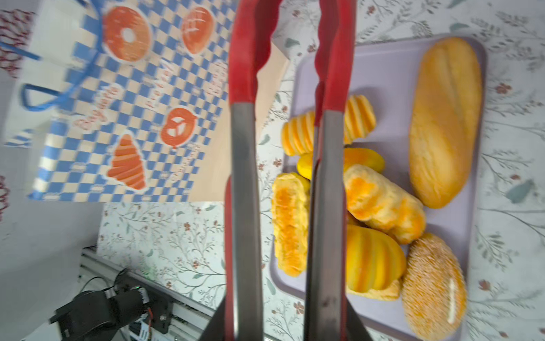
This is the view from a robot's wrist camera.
The surface at (x=418, y=240) is how far from the surface at (x=160, y=164)? ~34.6 centimetres
Could you check if the surface at (x=418, y=240) is closer to the camera than 42 centimetres? Yep
How far is the surface at (x=160, y=164) from me, looking through this camera? ~31.5 centimetres
From the camera, how far is the surface at (x=482, y=14)? ~27.8 centimetres
Would you say the surface at (x=35, y=184) or the surface at (x=163, y=215) is farther from the camera? The surface at (x=163, y=215)
Quick check: how far is the surface at (x=35, y=184) from the surface at (x=284, y=39)? ~40.4 centimetres
